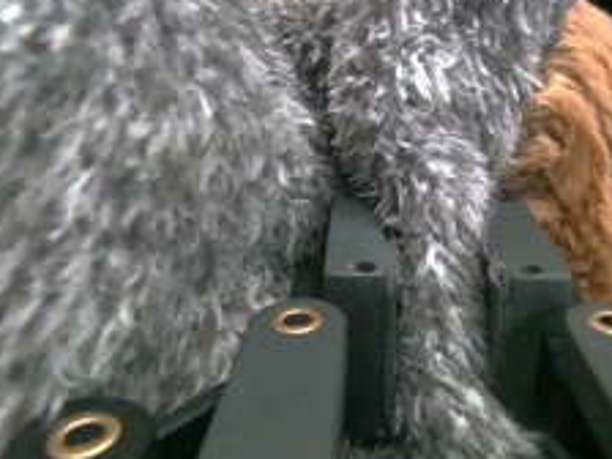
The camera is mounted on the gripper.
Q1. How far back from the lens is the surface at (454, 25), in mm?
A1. 99 mm.

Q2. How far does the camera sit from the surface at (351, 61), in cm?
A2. 10.2 cm.

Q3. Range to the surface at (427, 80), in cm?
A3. 9.6 cm.

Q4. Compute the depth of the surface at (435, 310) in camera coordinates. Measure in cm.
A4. 8.4 cm.

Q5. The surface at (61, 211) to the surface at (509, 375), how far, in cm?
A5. 6.7 cm.

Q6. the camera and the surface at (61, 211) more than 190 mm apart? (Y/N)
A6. N.

